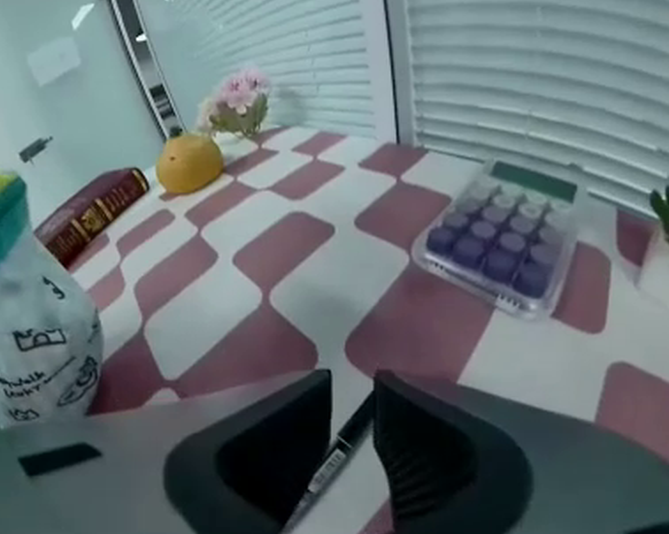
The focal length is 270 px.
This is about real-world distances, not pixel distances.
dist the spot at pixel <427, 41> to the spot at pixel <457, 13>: 5.0 cm
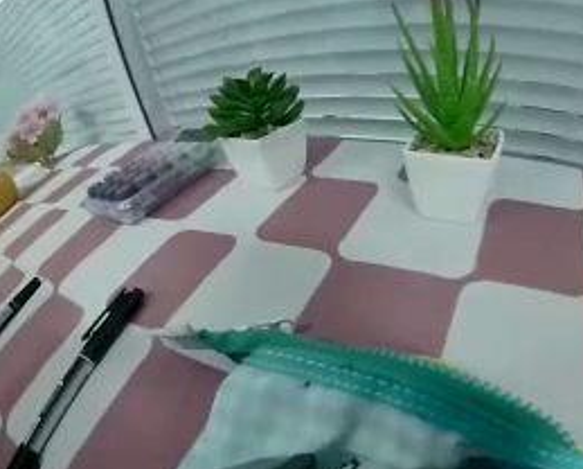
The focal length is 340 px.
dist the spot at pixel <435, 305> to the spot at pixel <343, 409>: 7.2 cm
